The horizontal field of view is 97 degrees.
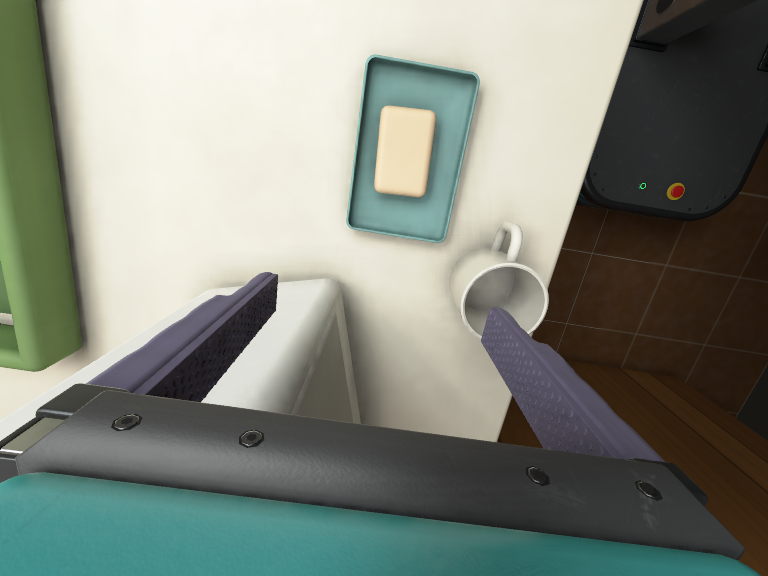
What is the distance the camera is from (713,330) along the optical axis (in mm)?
1397

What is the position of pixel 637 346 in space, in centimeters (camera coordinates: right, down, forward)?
(107.0, 24.7, 142.6)

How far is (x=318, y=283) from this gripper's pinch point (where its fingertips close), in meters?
0.21

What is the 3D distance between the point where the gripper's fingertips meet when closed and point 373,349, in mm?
272

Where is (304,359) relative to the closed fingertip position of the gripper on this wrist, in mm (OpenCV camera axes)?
(-58, 41, 44)

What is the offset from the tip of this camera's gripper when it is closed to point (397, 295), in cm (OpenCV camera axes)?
(1.9, -0.3, 23.6)

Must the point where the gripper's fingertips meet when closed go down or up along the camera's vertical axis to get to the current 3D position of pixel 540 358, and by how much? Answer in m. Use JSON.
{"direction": "down", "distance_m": 0.018}

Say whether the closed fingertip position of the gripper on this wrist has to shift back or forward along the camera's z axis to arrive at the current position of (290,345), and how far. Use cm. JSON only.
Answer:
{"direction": "forward", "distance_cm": 4.8}

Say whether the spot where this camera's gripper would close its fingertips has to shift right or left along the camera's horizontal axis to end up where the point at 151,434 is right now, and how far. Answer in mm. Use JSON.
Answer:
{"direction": "left", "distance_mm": 43}

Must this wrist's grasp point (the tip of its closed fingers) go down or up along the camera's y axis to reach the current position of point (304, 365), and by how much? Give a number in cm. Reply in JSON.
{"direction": "down", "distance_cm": 4.4}

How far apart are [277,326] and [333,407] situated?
91mm

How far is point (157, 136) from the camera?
388 millimetres

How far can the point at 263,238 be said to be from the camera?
42.3cm

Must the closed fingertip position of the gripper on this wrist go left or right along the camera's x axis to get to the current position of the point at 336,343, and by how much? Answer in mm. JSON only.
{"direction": "left", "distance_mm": 48}

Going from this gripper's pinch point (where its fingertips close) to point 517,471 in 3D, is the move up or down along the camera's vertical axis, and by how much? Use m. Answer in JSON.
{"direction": "down", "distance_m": 0.025}

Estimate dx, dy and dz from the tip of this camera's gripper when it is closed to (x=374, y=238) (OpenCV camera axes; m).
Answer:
(-0.011, -0.074, 0.213)

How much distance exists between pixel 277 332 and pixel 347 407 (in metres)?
0.15

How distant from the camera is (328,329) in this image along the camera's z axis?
32.4 cm

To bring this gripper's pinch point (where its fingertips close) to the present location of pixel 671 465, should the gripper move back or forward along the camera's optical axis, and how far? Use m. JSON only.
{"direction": "back", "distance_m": 0.115}

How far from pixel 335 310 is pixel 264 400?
0.19 metres
